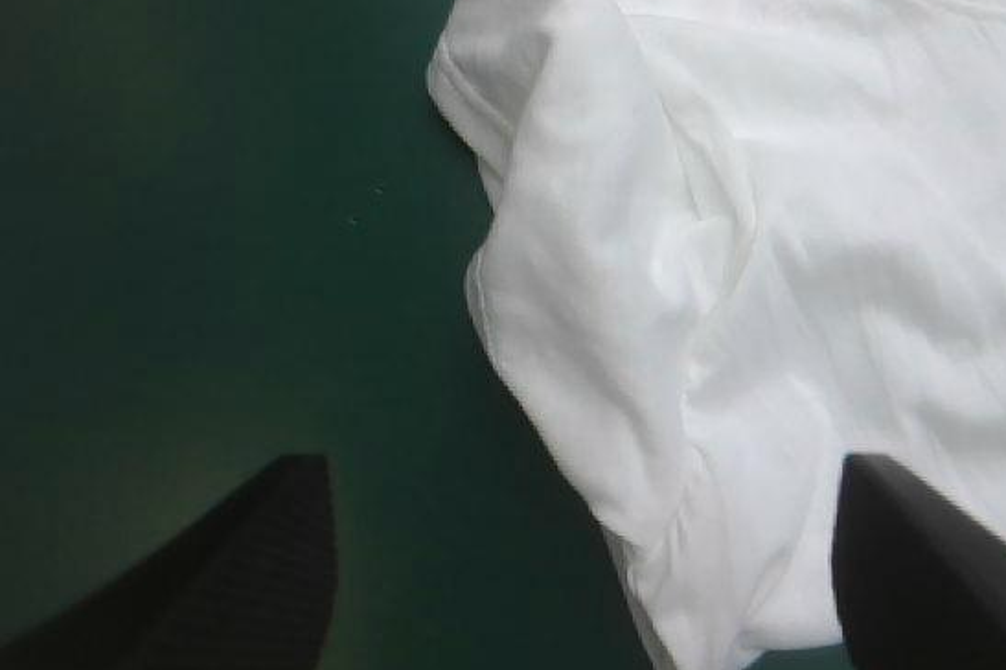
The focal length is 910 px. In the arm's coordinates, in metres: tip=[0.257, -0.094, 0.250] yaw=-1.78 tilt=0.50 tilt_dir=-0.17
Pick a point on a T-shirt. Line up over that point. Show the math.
T-shirt: pixel (823, 144)
Spot straight below the gripper: (600, 454)
Offset right in the image ≈ 0.079 m
Offset up in the image ≈ 0.099 m
Image right, in the arm's axes = (cos(yaw), sin(yaw)) = (cos(-1.78), sin(-1.78)) = (-0.208, -0.978)
Image up, in the arm's axes = (-sin(yaw), cos(yaw)) = (0.978, -0.208)
Move = offset right * image right + offset up * image up = 0.079 * (-0.208, -0.978) + 0.099 * (0.978, -0.208) = (0.080, -0.098) m
Target = tip + move = (0.257, -0.094) + (0.080, -0.098) = (0.337, -0.192) m
Length of the move = sqrt(0.080^2 + (-0.098)^2) = 0.127 m
Lined up before moving (within 0.02 m)? 0.127 >= 0.02, so no
